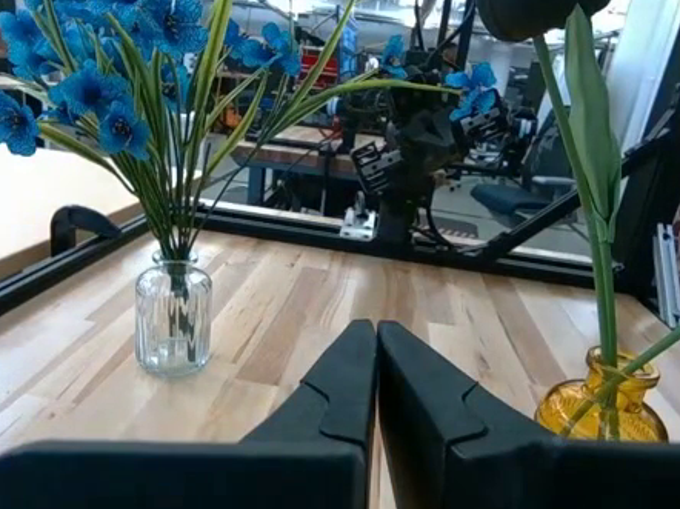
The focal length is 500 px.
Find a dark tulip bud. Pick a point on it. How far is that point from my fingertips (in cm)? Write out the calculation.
Where the fingertips would meet: pixel (380, 346), depth ≈ 11.0 cm
Dark tulip bud: pixel (526, 6), depth ≈ 18.9 cm
Ahead = object depth - fingertip depth = 18.9 - 11.0 = 7.9 cm
Right of the fingertips ≈ 6.4 cm
Down from the fingertips ≈ -11.6 cm
Straight-line distance = sqrt(ahead^2 + right^2 + down^2) = sqrt(7.9^2 + 6.4^2 + (-11.6)^2) = 15.4 cm
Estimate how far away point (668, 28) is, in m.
3.56
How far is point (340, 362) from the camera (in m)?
0.08
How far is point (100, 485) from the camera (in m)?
0.04
